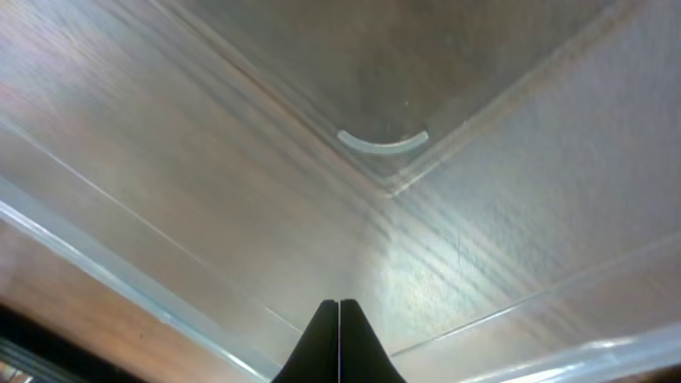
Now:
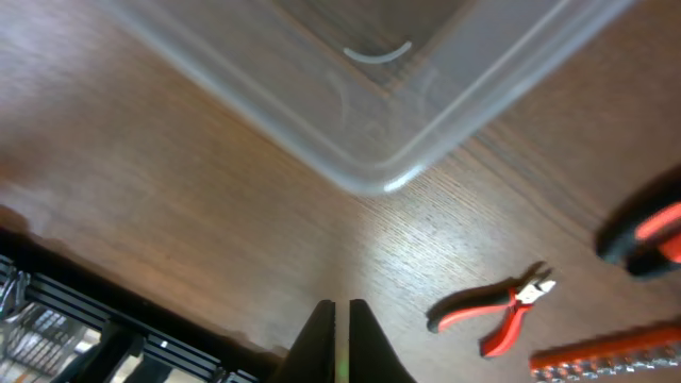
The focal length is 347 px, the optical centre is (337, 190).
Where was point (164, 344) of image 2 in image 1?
out of view
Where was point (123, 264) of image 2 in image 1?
[94, 334]
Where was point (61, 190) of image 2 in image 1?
[24, 261]
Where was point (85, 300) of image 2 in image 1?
[50, 367]
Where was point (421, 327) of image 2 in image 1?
out of view
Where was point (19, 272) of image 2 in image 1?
out of view
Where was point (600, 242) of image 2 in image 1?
out of view
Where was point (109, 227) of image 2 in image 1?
[77, 300]
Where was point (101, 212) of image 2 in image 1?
[68, 286]
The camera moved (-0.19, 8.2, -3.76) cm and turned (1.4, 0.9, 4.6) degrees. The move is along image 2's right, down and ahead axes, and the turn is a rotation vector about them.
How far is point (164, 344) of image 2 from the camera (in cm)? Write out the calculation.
Match in image 1: out of view, so can't triangulate
Depth ≈ 37.0 cm
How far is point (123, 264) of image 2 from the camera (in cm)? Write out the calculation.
Match in image 1: (94, 334)
Lens distortion: small
Corrected for the turn = (94, 334) rotated by (-1.4, -0.9, -4.6) degrees = (96, 365)
Shift in y = 365 − 264 = 101 px
Pixels from centre = 365 − 190 = 175 px
Depth = (focal length × move down − pixels from centre × move ahead) / shift = (347 × 8.2 − 175 × (-3.76)) / 101 = (2845.4 − (-658)) / 101 = 3503.4 / 101 = 34.7 cm
